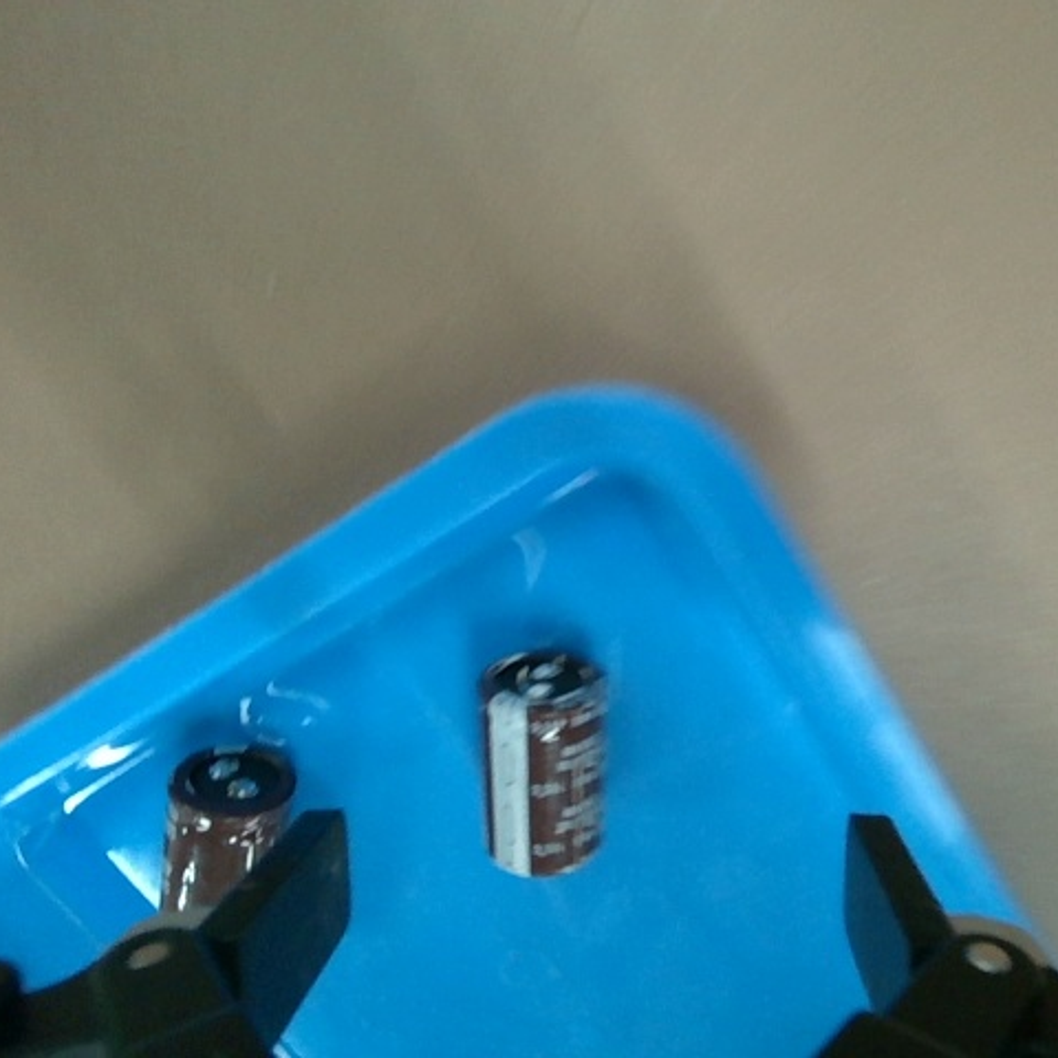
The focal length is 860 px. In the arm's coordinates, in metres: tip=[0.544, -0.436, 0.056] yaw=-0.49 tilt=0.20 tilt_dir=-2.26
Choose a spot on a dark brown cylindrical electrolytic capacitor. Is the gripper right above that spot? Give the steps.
Dark brown cylindrical electrolytic capacitor: pixel (543, 699)
Spot straight below the gripper: (619, 715)
Gap right in the picture ≈ -0.017 m
Gap up in the picture ≈ 0.011 m
Picture right, in the arm's axes = (cos(yaw), sin(yaw)) = (cos(-0.49), sin(-0.49)) = (0.882, -0.471)
Picture up, in the arm's axes = (-sin(yaw), cos(yaw)) = (0.471, 0.882)
Move = gap right · picture right + gap up · picture up = -0.017 · (0.882, -0.471) + 0.011 · (0.471, 0.882) = (-0.010, 0.018) m
Target = tip + move = (0.544, -0.436) + (-0.010, 0.018) = (0.534, -0.418) m
Distance to move = √((-0.010)² + 0.018²) = 0.021 m
Lined up (within 0.02 m)? 0.021 ≥ 0.02, so no
